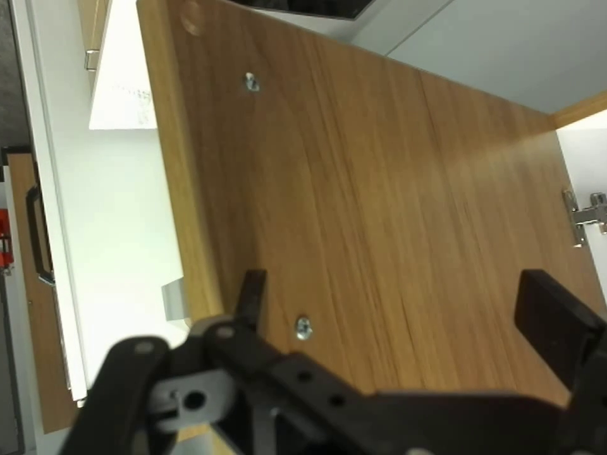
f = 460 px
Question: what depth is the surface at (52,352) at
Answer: Looks like 101.6 inches.

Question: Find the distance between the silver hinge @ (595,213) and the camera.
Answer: 19.4 inches or so.

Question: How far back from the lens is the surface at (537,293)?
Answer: That's 5.7 inches.

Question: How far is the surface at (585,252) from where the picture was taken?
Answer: It's roughly 19.0 inches from the lens.

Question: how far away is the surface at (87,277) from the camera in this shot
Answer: Around 54.7 inches.

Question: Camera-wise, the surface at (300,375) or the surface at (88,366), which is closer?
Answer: The surface at (300,375).

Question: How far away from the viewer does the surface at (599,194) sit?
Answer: Its depth is about 20.5 inches.

